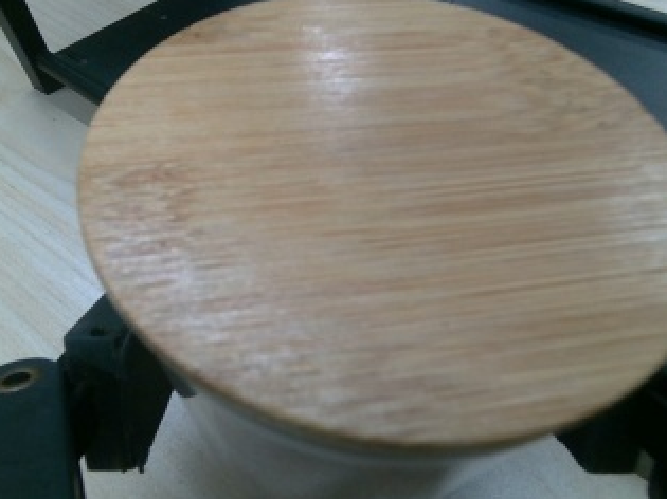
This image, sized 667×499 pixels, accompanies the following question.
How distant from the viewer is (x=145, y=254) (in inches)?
1.56

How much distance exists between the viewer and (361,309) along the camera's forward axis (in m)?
0.04

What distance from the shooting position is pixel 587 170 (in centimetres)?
5.0

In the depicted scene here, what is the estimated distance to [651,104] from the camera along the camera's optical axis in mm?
194

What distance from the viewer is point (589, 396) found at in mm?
36

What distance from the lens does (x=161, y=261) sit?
1.55 inches

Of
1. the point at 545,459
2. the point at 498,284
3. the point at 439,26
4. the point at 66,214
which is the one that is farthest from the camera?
the point at 66,214

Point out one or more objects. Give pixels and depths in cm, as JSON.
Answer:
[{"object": "round bamboo lid", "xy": [392, 212], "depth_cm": 4.4}]

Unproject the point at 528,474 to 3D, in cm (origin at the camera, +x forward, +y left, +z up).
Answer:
(11.4, -4.7, -5.5)

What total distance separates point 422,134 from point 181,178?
2.6cm

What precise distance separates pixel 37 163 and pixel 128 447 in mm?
140

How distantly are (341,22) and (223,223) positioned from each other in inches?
1.41

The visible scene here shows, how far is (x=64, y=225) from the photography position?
148 mm

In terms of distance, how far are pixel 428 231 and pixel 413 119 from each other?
0.01 metres

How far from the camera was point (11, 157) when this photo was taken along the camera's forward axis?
6.49 inches

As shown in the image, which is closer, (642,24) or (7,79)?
(7,79)

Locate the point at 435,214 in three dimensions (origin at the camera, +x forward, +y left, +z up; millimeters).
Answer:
(45, -10, 3)

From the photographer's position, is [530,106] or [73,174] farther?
[73,174]
